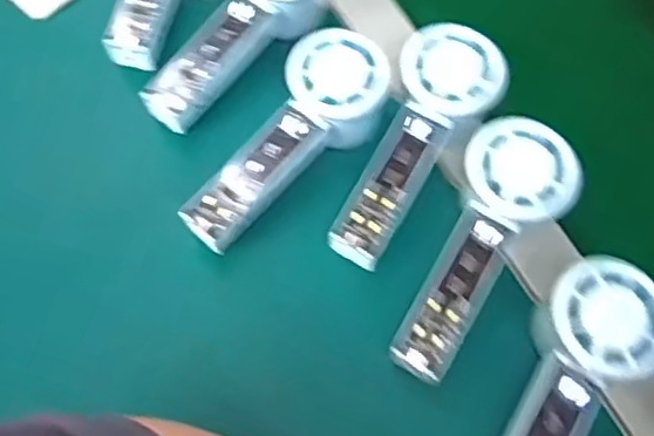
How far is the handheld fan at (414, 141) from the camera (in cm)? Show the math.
Endpoints: (482, 33), (327, 240)
Actual size ≈ 15.5 cm
Size in the image = √((482 − 327)² + (240 − 33)²) = 259 px
Focal length ≈ 730 px
Distance from the camera = focal length × actual size / size in the image = 730 × 15.5 / 259 = 43.7 cm
